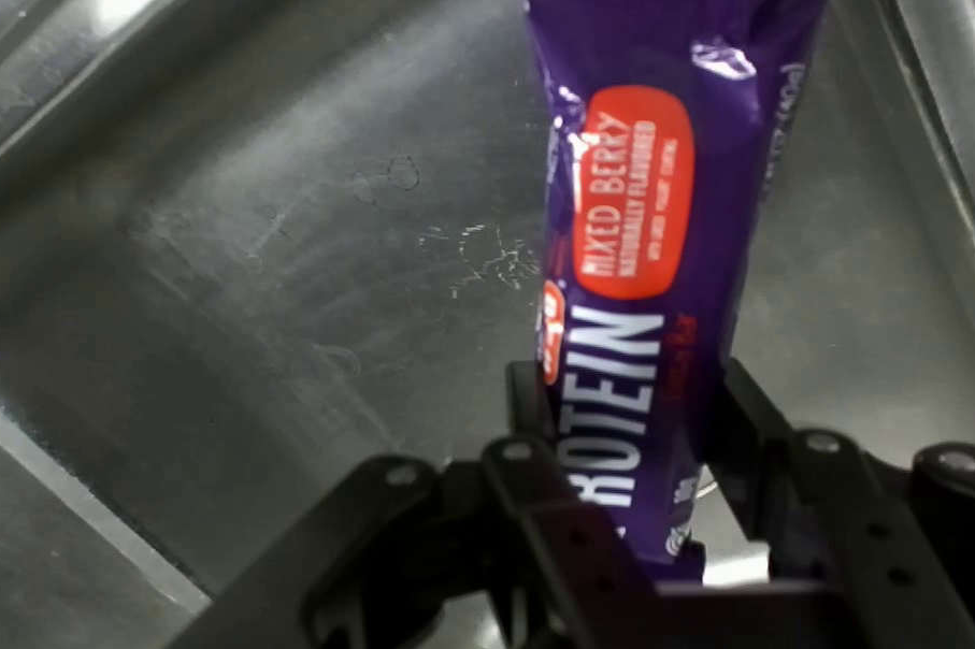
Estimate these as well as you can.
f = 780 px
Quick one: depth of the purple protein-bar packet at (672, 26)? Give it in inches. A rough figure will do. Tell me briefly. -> Looks like 4 inches.
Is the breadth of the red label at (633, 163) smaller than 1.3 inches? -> yes
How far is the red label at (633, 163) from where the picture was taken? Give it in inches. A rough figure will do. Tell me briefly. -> Somewhere near 5 inches.
